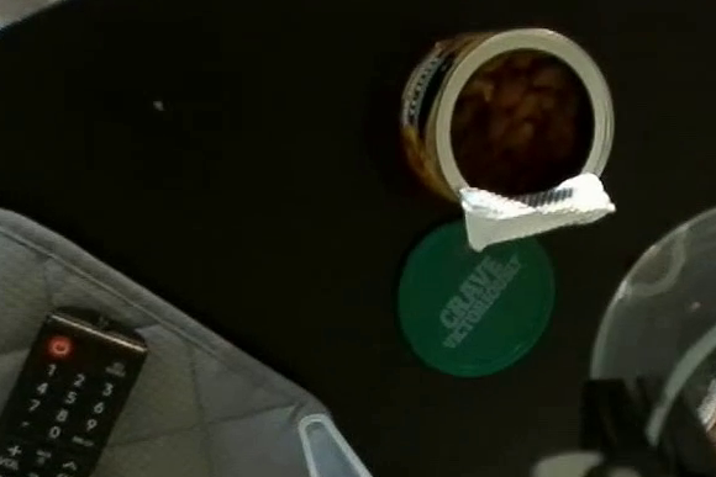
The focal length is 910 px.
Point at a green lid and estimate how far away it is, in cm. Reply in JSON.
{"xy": [473, 292], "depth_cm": 48.1}
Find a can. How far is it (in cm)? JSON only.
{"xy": [445, 70], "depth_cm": 39.6}
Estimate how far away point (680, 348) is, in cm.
16.8
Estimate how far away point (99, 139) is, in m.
0.400
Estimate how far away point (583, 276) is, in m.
0.501
